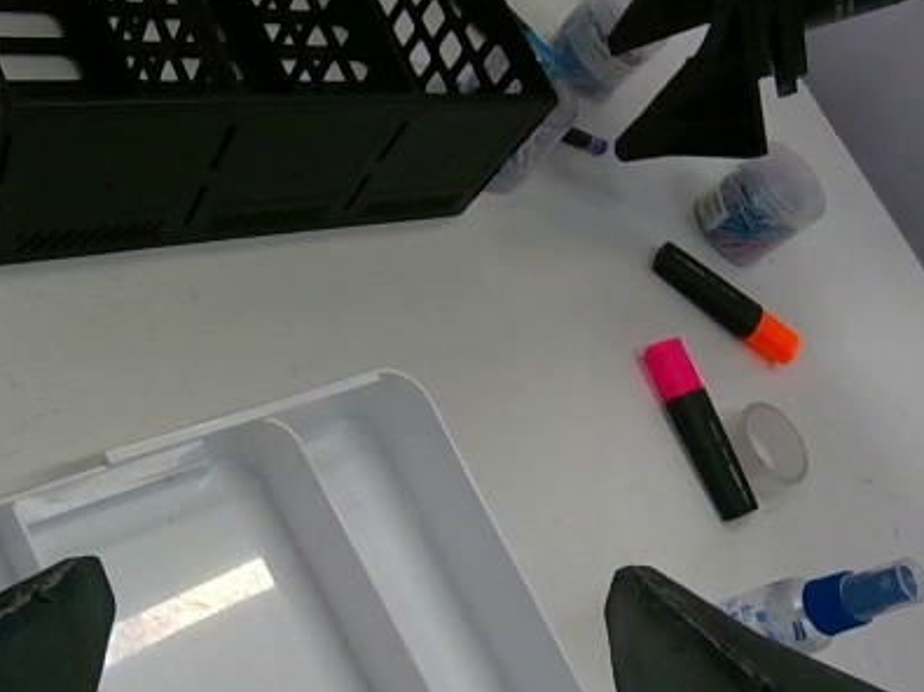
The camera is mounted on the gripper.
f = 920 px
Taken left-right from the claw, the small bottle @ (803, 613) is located 16.9 cm right.
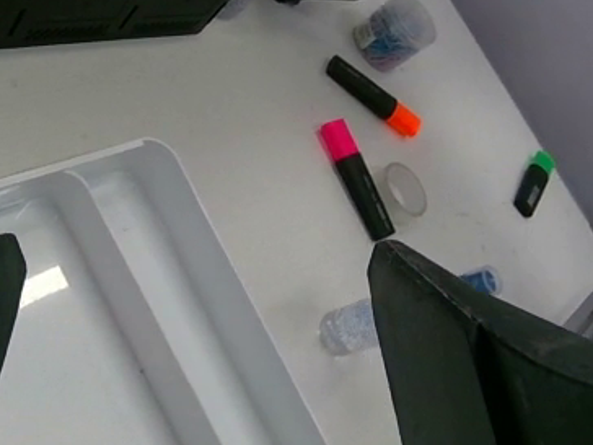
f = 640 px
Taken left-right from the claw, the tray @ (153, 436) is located 2.8 cm left.
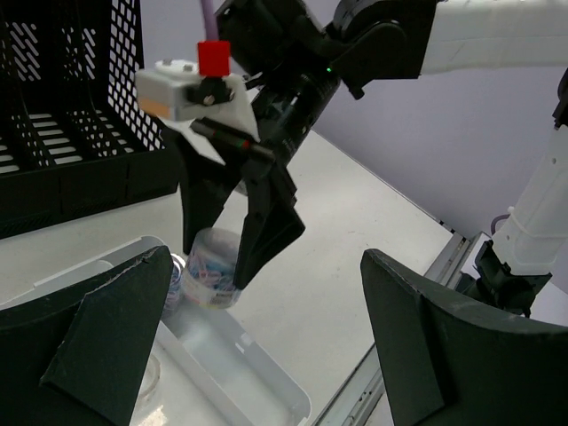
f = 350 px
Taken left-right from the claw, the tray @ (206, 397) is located 6.6 cm left.
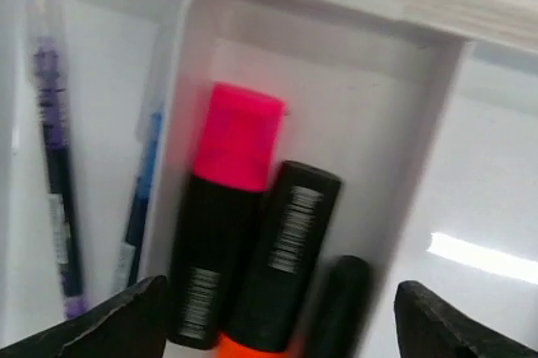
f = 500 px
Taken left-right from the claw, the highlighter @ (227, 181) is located 2.0 cm left.
